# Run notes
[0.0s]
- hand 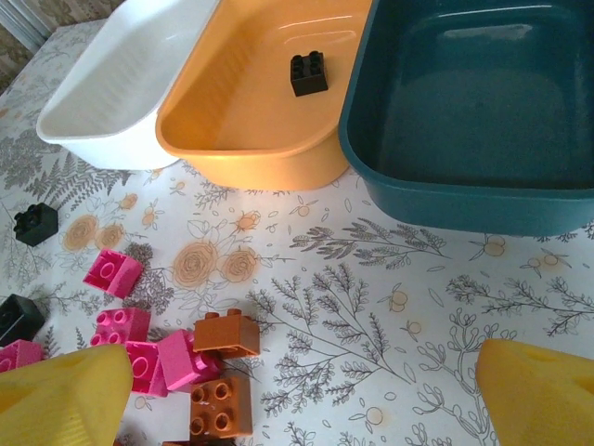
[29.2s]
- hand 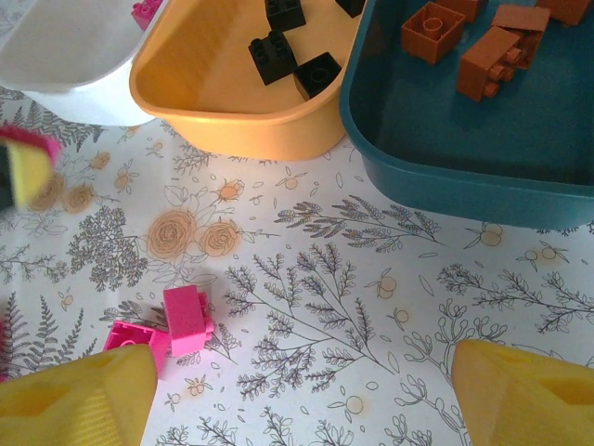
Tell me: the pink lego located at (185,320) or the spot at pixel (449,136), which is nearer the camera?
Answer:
The pink lego located at (185,320)
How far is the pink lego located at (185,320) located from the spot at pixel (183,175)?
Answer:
About 0.132 meters
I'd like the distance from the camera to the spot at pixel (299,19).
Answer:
About 0.320 meters
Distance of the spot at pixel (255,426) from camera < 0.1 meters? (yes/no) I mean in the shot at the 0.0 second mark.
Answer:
No
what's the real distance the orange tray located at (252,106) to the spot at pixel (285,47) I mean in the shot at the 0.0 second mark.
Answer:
About 0.087 meters
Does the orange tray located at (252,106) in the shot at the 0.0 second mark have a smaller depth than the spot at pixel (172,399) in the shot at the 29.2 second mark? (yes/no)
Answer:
No
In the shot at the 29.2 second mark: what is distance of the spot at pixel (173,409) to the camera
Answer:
About 0.217 meters
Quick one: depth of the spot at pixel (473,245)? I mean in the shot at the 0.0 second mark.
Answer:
About 0.231 meters
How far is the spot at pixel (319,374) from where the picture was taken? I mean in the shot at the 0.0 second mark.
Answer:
About 0.221 meters
